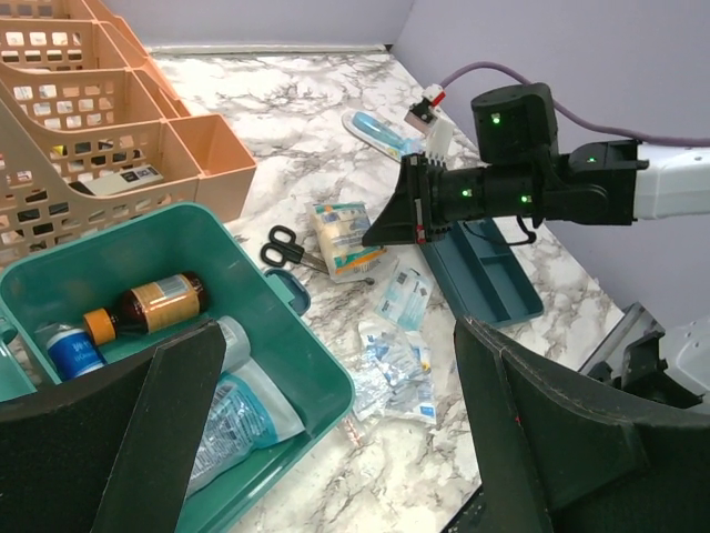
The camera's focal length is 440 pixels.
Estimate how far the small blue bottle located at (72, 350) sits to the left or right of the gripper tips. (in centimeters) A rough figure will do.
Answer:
It's 22 cm to the left.
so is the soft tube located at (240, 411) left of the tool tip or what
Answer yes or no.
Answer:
yes
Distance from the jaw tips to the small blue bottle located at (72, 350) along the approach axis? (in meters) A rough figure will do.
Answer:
0.09 m from the fingertips.
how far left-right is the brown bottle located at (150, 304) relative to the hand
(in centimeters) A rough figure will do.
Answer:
That's 17 cm to the left.
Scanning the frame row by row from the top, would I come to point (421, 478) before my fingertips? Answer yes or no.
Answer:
No.
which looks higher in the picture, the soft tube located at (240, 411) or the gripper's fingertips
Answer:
The gripper's fingertips are higher in the picture.
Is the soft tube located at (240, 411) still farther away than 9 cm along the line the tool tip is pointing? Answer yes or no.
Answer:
no
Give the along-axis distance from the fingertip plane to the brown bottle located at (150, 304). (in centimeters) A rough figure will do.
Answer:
About 14 cm.
